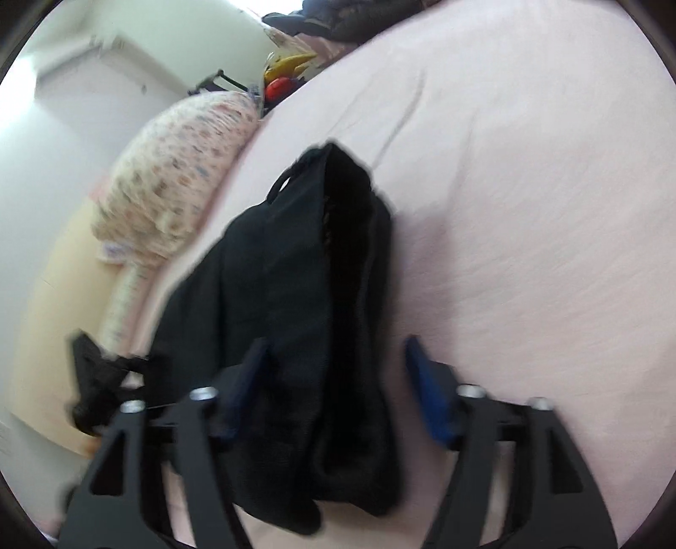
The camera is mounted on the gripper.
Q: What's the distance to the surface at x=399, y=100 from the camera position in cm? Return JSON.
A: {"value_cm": 27.4}
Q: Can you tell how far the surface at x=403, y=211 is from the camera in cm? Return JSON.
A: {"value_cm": 18.1}
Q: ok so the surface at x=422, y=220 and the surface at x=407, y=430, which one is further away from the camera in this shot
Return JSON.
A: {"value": "surface at x=422, y=220"}
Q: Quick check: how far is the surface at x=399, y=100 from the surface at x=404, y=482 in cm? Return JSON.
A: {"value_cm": 37.3}
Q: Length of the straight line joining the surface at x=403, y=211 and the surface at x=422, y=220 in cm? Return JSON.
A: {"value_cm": 2.1}
